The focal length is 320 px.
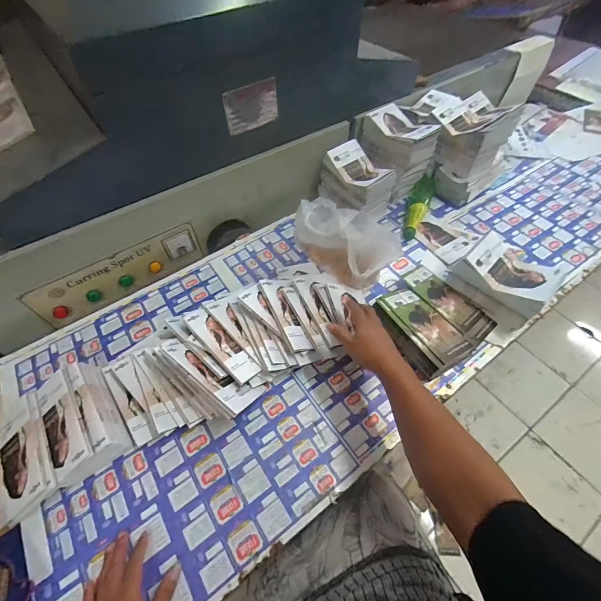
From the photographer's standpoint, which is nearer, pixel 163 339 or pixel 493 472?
pixel 493 472

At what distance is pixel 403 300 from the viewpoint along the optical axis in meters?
0.670

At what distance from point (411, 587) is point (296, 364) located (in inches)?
13.66

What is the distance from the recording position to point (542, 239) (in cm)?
85.5

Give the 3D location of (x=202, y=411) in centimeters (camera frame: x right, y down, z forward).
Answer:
(-17.1, 19.2, 55.3)

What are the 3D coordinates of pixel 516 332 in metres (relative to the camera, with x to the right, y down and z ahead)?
(0.458, 0.067, 0.677)

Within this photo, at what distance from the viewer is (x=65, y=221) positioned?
2.191ft

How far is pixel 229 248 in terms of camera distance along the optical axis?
2.723ft

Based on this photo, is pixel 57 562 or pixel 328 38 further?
pixel 328 38

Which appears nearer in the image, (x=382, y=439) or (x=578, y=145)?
(x=382, y=439)

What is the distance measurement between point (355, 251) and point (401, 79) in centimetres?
64.1

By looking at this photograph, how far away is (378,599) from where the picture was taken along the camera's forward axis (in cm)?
40.1

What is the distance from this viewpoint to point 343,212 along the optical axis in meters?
0.596

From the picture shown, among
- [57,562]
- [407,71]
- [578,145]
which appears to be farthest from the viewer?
[578,145]

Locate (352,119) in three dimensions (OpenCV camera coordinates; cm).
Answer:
(14.6, -50.9, 89.5)

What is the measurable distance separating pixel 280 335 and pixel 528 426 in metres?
1.190

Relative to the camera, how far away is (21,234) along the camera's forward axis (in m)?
0.605

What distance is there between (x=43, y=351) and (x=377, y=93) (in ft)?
3.444

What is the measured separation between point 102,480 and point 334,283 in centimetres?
55.2

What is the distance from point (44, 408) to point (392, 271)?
0.751 metres

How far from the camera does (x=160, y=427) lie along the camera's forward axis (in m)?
0.546

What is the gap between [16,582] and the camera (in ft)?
1.495

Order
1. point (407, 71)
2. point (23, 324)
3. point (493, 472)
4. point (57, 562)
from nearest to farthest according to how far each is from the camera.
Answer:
1. point (493, 472)
2. point (57, 562)
3. point (23, 324)
4. point (407, 71)
